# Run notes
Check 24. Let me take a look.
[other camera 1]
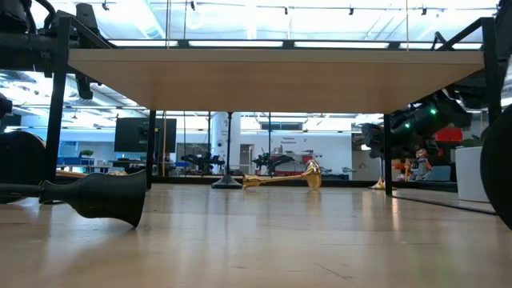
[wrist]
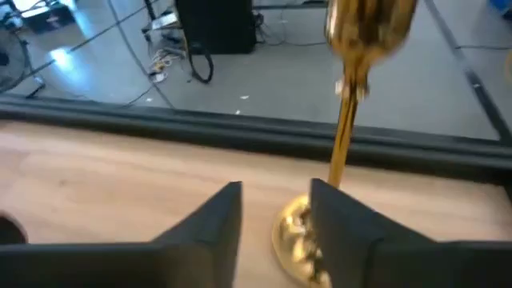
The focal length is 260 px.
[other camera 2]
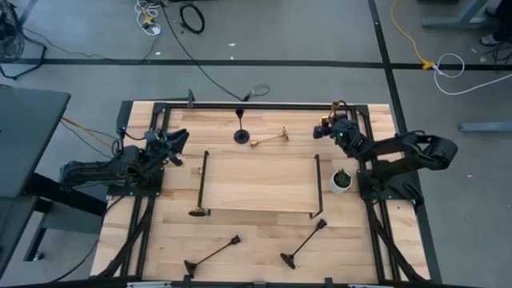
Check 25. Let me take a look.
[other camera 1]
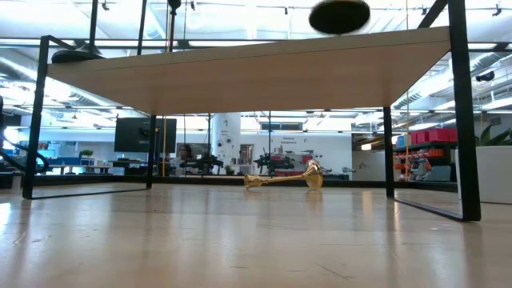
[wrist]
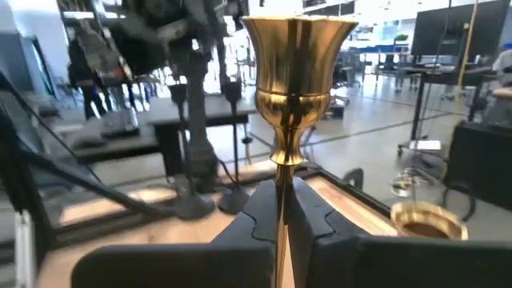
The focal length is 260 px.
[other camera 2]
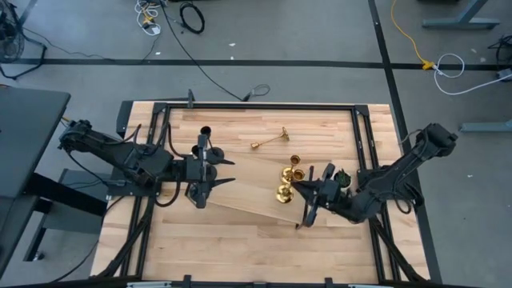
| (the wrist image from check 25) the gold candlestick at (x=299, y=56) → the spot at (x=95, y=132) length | 1.213 m |
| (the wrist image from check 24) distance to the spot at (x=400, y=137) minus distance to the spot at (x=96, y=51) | -2.557 m |
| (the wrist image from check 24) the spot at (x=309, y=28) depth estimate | 2.614 m |
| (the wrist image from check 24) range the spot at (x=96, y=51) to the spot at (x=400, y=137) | 3.288 m |
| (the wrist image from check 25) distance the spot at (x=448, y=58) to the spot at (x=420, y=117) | 0.917 m |
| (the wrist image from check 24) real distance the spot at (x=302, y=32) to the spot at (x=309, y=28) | 0.121 m |
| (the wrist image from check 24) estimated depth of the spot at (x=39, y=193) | 0.224 m |
